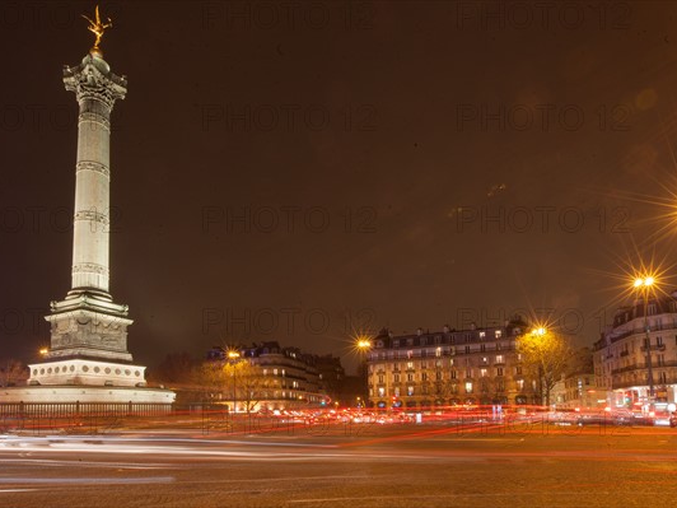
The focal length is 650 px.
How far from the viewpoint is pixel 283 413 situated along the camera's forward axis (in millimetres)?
58889

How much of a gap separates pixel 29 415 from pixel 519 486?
30778 mm

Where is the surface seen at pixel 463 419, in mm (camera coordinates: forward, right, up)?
(47825, 9125, -12059)

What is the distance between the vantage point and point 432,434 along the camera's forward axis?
2944cm

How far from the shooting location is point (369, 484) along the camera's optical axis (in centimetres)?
1102

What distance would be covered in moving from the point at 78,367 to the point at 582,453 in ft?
110

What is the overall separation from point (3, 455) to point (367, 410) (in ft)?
146

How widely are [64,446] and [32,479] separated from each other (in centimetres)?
953

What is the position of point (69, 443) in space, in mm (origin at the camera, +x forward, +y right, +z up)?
(22215, -9214, -6489)

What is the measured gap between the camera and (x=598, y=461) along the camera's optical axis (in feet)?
48.3

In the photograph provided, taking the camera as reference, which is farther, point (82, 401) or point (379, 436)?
point (82, 401)

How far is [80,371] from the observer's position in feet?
136

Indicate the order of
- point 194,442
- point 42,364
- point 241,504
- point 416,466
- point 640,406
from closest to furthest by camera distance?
point 241,504 → point 416,466 → point 194,442 → point 42,364 → point 640,406

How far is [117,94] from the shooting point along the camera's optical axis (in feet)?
171

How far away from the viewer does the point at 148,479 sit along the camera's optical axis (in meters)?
12.0

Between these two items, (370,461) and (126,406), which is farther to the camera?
(126,406)

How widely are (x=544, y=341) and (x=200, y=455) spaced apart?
151ft

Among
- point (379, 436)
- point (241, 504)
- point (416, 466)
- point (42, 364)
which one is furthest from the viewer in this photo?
point (42, 364)

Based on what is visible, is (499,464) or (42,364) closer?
(499,464)

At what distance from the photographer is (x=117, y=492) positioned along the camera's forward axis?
10345 millimetres

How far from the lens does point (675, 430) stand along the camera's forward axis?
32.2m

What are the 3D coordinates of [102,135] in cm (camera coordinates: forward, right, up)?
(4922, -1789, 896)

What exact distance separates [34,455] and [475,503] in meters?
14.0
